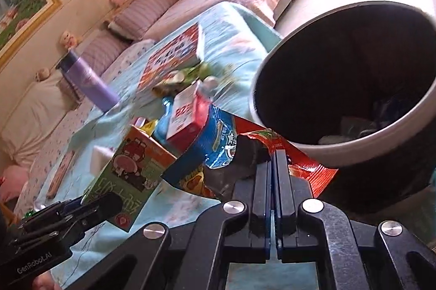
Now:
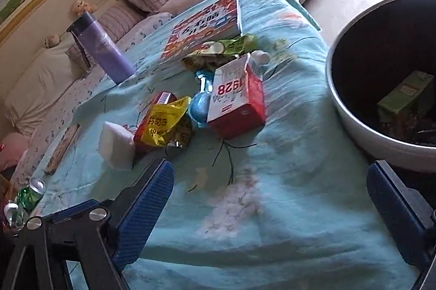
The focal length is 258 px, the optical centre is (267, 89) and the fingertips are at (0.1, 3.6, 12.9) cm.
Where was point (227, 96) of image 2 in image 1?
[182, 117]
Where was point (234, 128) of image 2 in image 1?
[186, 142]
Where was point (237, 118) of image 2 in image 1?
[187, 134]
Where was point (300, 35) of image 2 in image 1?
[245, 59]
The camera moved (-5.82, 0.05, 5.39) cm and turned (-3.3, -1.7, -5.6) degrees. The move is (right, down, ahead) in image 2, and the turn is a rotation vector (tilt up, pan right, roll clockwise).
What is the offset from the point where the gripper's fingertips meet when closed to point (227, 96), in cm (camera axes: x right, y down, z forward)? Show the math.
Same point in image 1: (182, 117)
Lens distortion: too large to triangulate
Estimated depth: about 25.3 cm
Right of the camera = (x - centre x) * depth / focal length = (227 - 267) * 25.3 / 258 = -3.9 cm
Down from the camera = (y - centre y) * depth / focal length = (96 - 89) * 25.3 / 258 = 0.7 cm
Offset = (right, down, depth) - fingertips = (-3.9, 0.7, 25.3) - (0.1, 3.6, 12.9) = (-4.0, -2.9, 12.4) cm
Between the fingers? no
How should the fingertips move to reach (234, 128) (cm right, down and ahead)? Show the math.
Same point in image 1: (186, 142)
Lens distortion: too large to triangulate
Estimated depth: about 23.9 cm
Right of the camera = (x - centre x) * depth / focal length = (234 - 267) * 23.9 / 258 = -3.1 cm
Down from the camera = (y - centre y) * depth / focal length = (128 - 89) * 23.9 / 258 = 3.6 cm
Offset = (right, down, depth) - fingertips = (-3.1, 3.6, 23.9) - (0.1, 3.6, 12.9) = (-3.2, 0.0, 11.0) cm
Between the fingers? no
